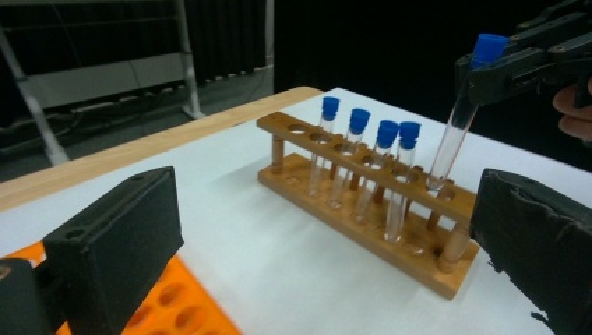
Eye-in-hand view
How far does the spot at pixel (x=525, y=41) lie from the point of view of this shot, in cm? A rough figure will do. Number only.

21

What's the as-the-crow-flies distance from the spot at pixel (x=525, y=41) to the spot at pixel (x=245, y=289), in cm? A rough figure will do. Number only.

28

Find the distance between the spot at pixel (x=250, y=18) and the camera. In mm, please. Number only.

2469

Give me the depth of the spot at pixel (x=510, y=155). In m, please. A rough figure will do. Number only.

0.46

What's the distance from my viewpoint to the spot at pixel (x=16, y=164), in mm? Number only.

1452

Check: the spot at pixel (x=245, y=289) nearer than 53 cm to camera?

yes

